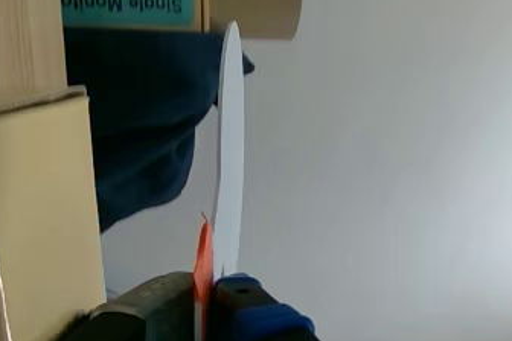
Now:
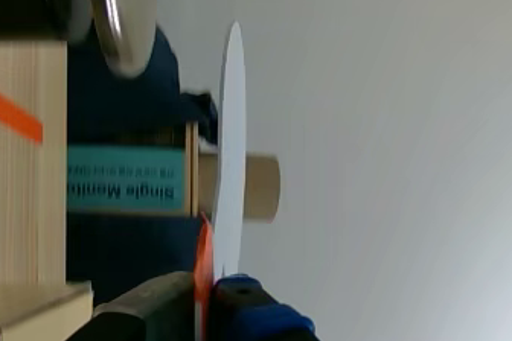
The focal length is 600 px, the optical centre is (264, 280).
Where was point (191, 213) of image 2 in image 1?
[202, 28]
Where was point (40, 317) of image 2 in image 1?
[24, 116]
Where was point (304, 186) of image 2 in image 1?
[326, 7]
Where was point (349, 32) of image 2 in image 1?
out of view
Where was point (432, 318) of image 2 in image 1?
[457, 157]
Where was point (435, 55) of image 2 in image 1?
out of view
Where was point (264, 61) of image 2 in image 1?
out of view
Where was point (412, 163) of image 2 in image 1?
out of view
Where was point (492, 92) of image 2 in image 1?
out of view
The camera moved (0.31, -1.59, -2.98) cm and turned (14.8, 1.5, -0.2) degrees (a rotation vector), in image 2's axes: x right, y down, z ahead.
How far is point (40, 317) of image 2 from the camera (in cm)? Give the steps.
Match in image 1: (24, 116)
Lens distortion: small
With the camera's turn undone = (24, 116) rotated by (-14.8, -1.5, 0.2) degrees = (15, 273)
Parallax in y = 273 - 317 = -44 px
Pixels from centre = 273 - 280 = -7 px
Depth = (focal length * move down - pixels from centre * move ahead) / parallax = (600 * (-1.59) - (-7) * (-2.98)) / (-44) = (-954 - 20.86) / (-44) = -974.86 / (-44) = 22.2 cm
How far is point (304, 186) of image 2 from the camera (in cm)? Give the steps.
Match in image 1: (326, 7)
Lens distortion: small
With the camera's turn undone = (326, 7) rotated by (-14.8, -1.5, 0.2) degrees = (307, 178)
Parallax in y = 178 - 186 = -8 px, too small to triangulate
Depth: about 122.8 cm
